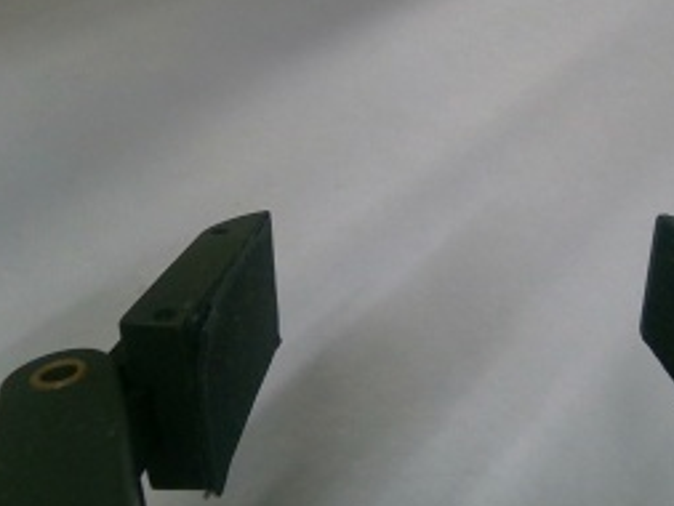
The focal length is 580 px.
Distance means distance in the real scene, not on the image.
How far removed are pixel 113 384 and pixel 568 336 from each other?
112 mm

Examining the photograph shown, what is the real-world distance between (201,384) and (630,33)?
203 mm

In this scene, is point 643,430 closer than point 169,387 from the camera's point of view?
No

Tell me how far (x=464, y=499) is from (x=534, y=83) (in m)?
0.129

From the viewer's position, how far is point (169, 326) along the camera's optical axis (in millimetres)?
69

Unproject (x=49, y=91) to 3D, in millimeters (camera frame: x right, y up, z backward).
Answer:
(-75, 42, -160)

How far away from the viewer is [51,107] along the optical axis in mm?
158

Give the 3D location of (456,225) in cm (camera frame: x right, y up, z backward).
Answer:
(3.3, 0.8, -15.4)

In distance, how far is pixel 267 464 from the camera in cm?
12.3

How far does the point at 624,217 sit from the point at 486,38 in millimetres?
76

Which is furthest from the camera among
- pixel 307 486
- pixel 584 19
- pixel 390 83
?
pixel 584 19

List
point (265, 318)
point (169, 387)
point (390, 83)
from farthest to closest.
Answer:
1. point (390, 83)
2. point (265, 318)
3. point (169, 387)

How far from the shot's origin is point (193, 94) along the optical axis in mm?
164

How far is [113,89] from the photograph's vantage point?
16.3cm

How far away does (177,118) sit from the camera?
160 mm

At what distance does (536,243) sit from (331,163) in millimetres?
60

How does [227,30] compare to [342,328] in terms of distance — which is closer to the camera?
[342,328]

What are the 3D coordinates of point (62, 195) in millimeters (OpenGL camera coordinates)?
(-65, 14, -146)

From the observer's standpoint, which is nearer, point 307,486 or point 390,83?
point 307,486

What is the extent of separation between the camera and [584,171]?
167mm

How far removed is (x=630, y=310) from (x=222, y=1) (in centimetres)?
15.1

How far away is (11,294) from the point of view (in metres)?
0.134

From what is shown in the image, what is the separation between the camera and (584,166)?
0.168 metres
